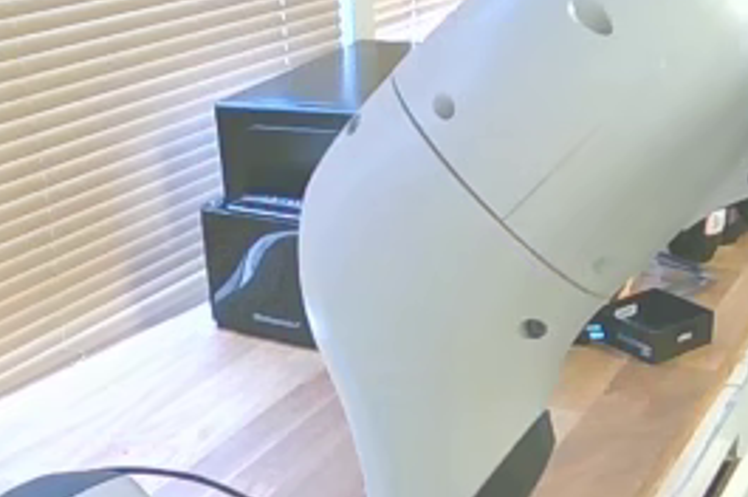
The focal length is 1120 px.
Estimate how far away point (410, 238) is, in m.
0.348
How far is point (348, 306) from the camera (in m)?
0.365
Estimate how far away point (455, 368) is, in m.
0.362
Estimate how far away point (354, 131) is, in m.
0.366
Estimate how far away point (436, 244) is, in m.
0.345
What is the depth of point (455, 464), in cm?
37.8
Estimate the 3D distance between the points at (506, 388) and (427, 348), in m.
0.032
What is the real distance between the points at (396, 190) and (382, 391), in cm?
6.7
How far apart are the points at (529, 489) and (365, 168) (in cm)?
12.6
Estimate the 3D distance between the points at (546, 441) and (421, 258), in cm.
9.2
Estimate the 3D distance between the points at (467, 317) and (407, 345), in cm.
2.2
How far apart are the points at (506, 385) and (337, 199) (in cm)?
8.3
